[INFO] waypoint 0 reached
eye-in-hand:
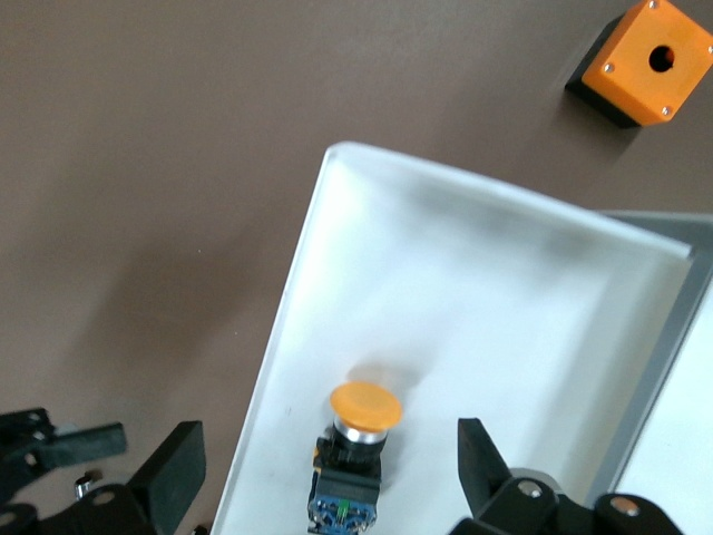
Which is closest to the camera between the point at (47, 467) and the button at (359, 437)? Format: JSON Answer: {"answer": "button at (359, 437)"}
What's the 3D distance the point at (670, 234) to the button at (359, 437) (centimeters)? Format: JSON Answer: {"answer_cm": 20.5}
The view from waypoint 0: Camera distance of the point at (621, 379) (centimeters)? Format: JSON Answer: {"answer_cm": 24.4}
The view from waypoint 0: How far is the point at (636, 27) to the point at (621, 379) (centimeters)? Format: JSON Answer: {"answer_cm": 29.4}
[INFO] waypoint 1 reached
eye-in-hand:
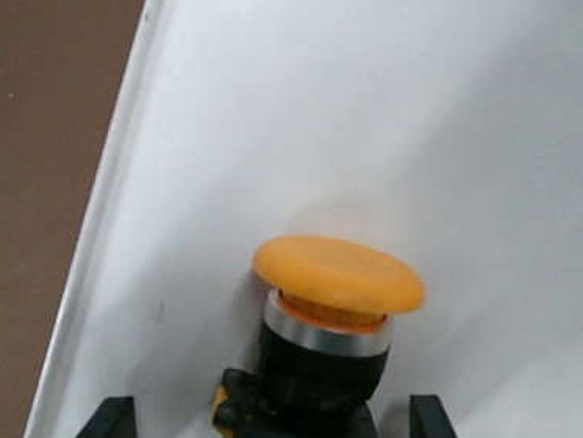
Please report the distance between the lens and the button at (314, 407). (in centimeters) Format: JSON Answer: {"answer_cm": 13.0}
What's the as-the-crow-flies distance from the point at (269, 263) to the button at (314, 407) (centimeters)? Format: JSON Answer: {"answer_cm": 3.2}
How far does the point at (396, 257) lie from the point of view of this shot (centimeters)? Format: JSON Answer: {"answer_cm": 15.6}
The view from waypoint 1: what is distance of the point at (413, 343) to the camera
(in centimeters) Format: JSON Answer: {"answer_cm": 16.0}
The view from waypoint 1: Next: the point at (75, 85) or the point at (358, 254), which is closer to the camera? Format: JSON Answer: {"answer": "point at (358, 254)"}
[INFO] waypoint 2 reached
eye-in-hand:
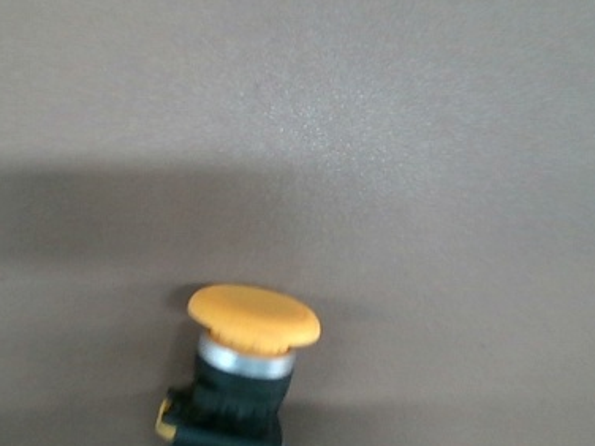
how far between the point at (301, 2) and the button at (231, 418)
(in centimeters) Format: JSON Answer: {"answer_cm": 12.4}
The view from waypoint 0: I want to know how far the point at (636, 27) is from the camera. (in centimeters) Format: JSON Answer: {"answer_cm": 35.2}
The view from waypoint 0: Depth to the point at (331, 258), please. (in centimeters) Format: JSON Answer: {"answer_cm": 23.1}
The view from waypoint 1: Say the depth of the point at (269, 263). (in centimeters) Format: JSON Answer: {"answer_cm": 13.0}
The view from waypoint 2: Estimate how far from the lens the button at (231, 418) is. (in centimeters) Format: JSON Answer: {"answer_cm": 17.3}
